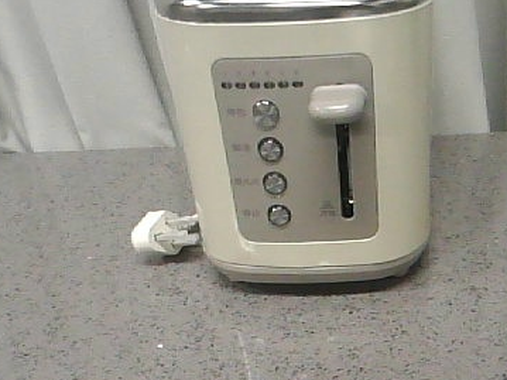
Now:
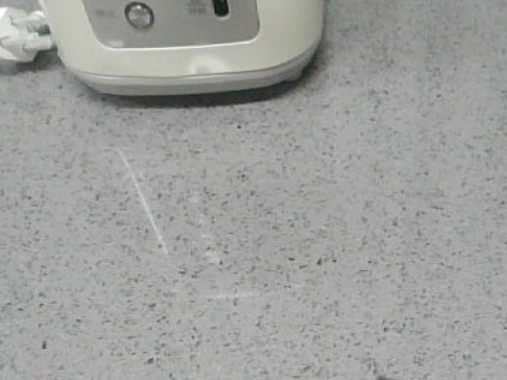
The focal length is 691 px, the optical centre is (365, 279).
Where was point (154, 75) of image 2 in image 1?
[282, 265]
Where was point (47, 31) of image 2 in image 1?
[196, 229]
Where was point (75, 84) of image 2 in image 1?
[211, 273]
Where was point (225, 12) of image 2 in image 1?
[350, 215]
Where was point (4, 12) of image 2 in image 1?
[162, 213]
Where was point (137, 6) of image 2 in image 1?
[278, 207]
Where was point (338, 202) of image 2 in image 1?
out of view
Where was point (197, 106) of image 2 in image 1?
[314, 295]
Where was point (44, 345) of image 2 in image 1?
out of view
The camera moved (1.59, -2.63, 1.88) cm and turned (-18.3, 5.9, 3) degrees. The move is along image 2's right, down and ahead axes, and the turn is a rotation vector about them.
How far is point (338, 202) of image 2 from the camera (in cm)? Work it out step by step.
Match in image 1: out of view, so can't triangulate
Depth by eye ≈ 35.4 cm
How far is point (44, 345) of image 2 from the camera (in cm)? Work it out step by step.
Match in image 1: out of view, so can't triangulate
Depth by eye ≈ 30.5 cm
